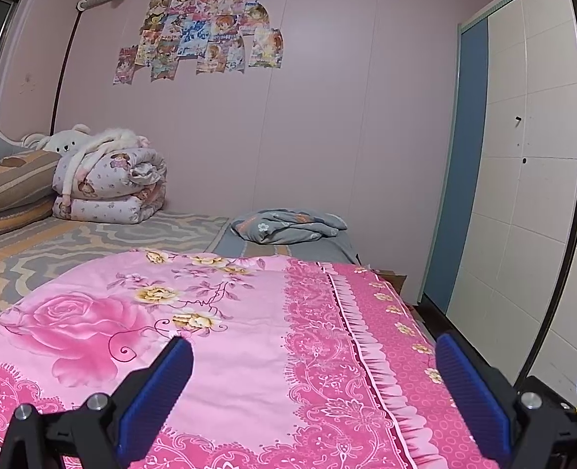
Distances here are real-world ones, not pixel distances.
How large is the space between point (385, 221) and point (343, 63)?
105.9 centimetres

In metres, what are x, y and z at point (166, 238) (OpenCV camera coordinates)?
(-0.552, 0.012, 1.302)

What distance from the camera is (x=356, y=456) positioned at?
0.270 meters

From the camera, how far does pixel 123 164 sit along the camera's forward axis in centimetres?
133.0

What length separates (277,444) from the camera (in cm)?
28.6

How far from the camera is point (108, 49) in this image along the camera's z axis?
1.676 metres

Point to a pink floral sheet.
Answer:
[235, 360]

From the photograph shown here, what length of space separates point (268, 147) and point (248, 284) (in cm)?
125.0

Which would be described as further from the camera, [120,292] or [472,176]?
[472,176]

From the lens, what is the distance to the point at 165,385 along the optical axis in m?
0.087

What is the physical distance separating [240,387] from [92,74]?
243.6 cm

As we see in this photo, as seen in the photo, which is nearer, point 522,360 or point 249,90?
point 522,360

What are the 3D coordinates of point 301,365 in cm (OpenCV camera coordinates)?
(1.9, 21.1, 45.8)

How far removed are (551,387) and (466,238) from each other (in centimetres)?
96.6

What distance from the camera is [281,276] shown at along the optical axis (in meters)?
0.847

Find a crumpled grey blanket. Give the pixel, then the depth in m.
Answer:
(289,227), 1.434 m

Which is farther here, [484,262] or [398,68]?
[398,68]

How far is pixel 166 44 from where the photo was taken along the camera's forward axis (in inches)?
66.01

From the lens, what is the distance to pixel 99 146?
4.601ft
